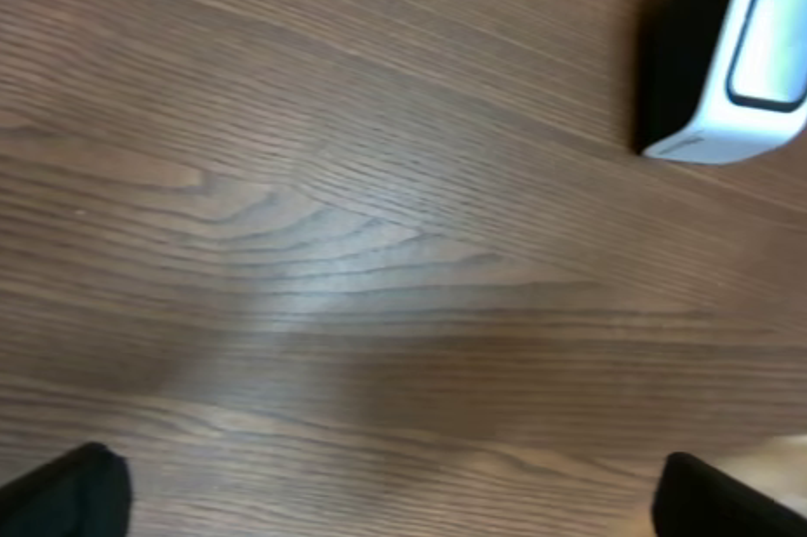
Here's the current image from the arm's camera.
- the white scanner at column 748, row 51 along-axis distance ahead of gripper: 28 centimetres.
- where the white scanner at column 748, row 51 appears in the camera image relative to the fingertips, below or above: Above.
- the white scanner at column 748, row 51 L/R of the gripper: Right.
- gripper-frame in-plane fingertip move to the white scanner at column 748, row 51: 21 centimetres to the right / 5 centimetres up.
